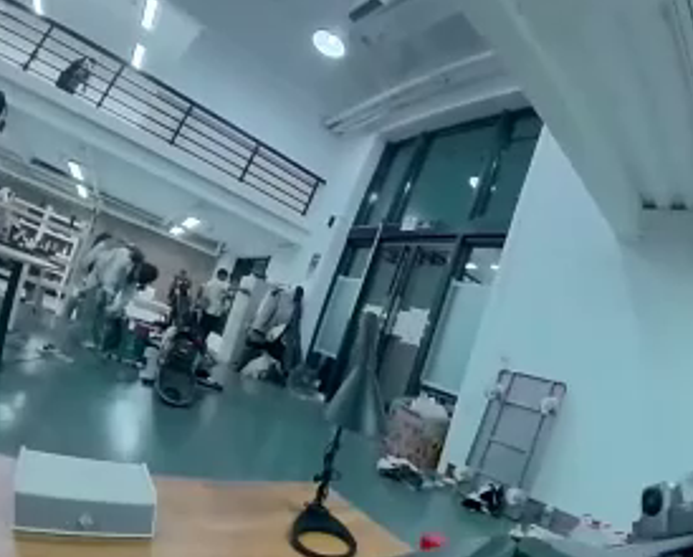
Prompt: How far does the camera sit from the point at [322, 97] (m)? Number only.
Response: 5.934

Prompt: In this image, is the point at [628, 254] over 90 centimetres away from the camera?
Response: yes

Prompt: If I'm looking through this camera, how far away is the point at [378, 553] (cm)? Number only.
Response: 74.3

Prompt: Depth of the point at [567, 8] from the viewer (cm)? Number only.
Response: 135.2

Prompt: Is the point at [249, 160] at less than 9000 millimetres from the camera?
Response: yes

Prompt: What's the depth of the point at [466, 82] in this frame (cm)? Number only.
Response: 427.0

